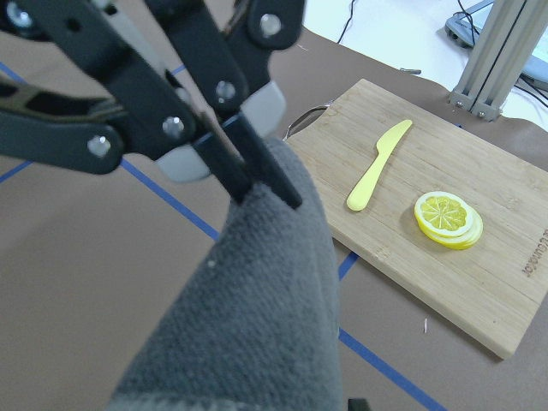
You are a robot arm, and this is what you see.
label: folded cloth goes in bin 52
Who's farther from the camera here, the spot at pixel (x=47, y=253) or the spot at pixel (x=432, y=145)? the spot at pixel (x=432, y=145)
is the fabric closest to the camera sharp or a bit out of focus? it's a bit out of focus.
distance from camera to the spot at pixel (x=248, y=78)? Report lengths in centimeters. 12.2 cm
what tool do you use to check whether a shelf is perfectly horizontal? a spirit level
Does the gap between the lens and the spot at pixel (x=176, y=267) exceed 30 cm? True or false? true
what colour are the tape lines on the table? the tape lines are blue.
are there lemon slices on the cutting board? yes, there are lemon slices on the board.
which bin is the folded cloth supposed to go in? it should go in bin 52.
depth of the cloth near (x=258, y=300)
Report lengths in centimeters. 11.3 cm
